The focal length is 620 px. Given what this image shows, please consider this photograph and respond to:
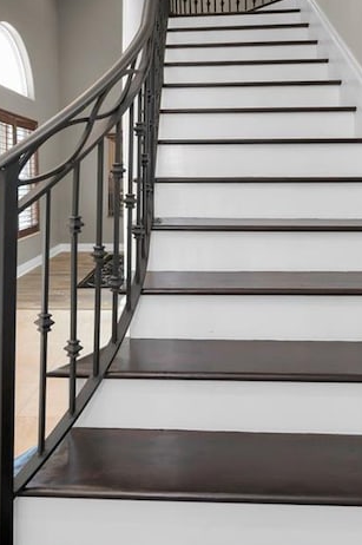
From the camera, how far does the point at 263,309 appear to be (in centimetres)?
208

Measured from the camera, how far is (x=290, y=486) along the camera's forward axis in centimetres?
159

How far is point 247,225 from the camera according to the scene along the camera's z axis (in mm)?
2325

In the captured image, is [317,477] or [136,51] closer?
[317,477]

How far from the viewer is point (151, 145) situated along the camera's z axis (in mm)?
2484

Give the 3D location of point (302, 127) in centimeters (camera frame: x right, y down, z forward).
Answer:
(62, -74, 306)

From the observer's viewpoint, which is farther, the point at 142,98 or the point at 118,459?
the point at 142,98

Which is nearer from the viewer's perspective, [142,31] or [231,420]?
[231,420]

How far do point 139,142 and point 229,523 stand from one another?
4.06 ft

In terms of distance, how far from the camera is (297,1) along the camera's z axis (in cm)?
458

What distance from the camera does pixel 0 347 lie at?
1.46 m

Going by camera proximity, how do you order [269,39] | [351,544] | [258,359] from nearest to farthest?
1. [351,544]
2. [258,359]
3. [269,39]

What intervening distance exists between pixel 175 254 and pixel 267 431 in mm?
770

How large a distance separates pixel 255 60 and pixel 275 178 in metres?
1.37

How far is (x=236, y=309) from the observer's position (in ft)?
6.83

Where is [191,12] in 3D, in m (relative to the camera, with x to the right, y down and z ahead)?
(0.15, -3.47, 7.78)

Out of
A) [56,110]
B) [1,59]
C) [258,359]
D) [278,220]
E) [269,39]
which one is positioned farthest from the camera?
[56,110]

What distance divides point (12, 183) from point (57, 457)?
2.51ft

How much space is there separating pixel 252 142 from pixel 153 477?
1.68m

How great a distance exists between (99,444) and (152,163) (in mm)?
1113

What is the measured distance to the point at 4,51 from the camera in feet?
24.2

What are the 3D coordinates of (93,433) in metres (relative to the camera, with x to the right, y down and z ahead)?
(-0.25, 0.45, 1.86)

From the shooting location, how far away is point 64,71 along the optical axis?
374 inches
